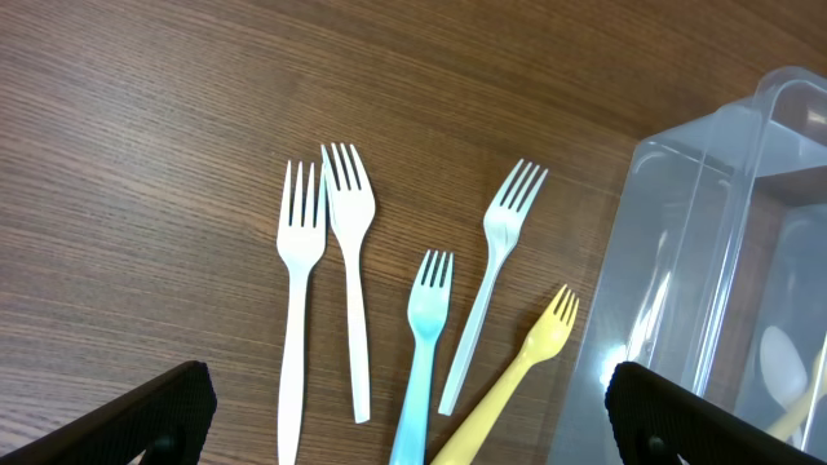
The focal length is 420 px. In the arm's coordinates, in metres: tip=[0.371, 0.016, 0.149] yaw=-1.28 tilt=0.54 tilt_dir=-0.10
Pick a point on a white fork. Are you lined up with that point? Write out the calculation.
White fork: at (303, 233)
Where the gripper would land: (352, 300)
Error right in the image ≈ -0.029 m
Error up in the image ≈ 0.039 m
Image right, in the arm's axes = (cos(yaw), sin(yaw)) = (cos(-1.28), sin(-1.28)) = (0.287, -0.958)
Image up, in the arm's axes = (-sin(yaw), cos(yaw)) = (0.958, 0.287)
Move = error right × image right + error up × image up = -0.029 × (0.287, -0.958) + 0.039 × (0.958, 0.287) = (0.029, 0.039) m
Target = tip + move = (0.371, 0.016) + (0.029, 0.039) = (0.400, 0.055) m
Distance to move = √(0.029² + 0.039²) = 0.049 m
Lined up (within 0.02 m)? 0.049 ≥ 0.02, so no
